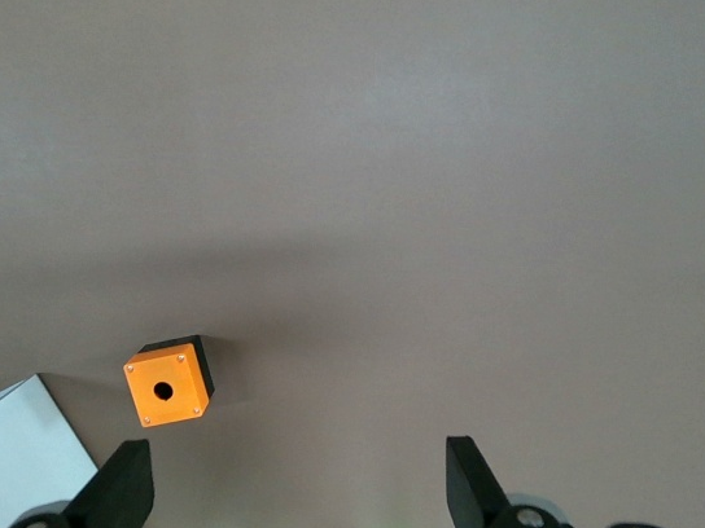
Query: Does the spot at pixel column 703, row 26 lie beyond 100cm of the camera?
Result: No
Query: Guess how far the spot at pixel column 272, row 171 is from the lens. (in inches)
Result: Around 22.1in
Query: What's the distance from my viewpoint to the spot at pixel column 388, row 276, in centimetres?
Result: Around 58.9cm
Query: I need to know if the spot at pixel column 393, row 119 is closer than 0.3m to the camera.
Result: No
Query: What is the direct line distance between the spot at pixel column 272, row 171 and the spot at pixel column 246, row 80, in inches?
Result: Around 4.0in
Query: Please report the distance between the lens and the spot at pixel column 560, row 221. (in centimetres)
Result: Around 58.5cm
